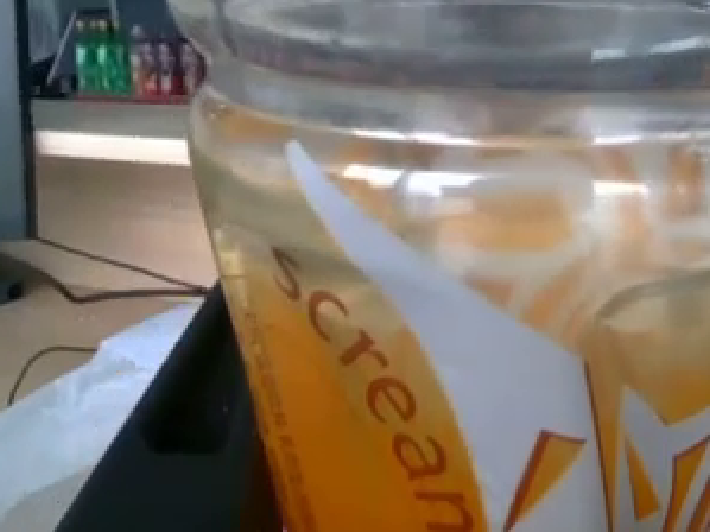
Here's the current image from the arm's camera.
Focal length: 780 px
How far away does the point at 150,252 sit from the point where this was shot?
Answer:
26.5 inches
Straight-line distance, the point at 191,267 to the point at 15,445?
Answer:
14.2 inches
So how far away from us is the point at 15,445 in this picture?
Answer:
12.1 inches
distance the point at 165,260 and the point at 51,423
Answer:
14.3 inches
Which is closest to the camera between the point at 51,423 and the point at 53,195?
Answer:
The point at 51,423
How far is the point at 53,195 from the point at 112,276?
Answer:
3.3 inches
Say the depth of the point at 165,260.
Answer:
26.4 inches
